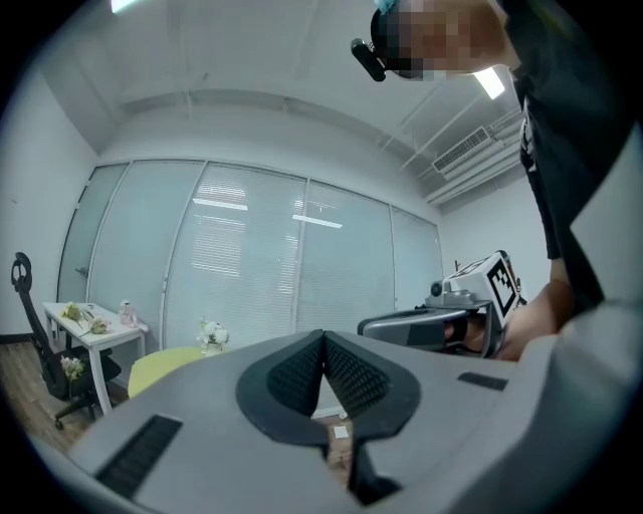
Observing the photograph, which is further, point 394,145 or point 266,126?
point 394,145

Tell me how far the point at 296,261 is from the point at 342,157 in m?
1.552

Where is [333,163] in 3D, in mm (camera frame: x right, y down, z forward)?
(147, -1181, 1751)

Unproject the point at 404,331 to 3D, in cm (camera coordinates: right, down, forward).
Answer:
(7.2, 6.7, 11.5)

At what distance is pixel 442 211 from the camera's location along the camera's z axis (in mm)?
2338

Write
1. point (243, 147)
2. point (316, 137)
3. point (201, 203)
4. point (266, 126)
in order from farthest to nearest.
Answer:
point (316, 137), point (266, 126), point (243, 147), point (201, 203)

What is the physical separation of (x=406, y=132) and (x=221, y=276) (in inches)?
116.57

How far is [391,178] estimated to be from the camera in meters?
2.075

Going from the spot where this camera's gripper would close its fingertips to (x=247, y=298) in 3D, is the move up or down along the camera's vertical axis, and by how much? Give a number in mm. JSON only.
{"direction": "down", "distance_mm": 301}

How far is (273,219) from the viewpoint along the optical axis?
136.3 centimetres

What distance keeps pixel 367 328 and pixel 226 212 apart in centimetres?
150.5

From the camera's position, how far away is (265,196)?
138.5cm

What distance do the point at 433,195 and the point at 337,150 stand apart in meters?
1.750

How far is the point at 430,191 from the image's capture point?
2321 millimetres

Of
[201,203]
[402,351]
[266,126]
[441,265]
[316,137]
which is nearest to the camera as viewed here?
[402,351]

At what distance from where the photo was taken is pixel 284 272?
4.251 ft

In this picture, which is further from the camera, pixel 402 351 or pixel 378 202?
pixel 378 202

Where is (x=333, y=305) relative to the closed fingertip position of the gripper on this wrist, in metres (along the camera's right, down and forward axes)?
(0.099, 0.412, 1.252)

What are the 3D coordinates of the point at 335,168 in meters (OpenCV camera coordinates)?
(0.170, -1.099, 1.740)

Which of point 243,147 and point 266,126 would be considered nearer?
point 243,147

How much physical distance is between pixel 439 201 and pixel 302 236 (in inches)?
95.33

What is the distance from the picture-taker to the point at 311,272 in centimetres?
136.9

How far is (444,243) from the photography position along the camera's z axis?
7.115 ft

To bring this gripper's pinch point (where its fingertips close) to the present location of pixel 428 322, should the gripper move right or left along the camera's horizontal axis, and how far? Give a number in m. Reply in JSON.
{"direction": "right", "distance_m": 0.086}

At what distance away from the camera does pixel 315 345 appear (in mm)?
93

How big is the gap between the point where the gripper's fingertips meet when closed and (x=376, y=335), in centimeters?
4.5

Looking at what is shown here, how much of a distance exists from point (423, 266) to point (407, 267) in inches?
14.03
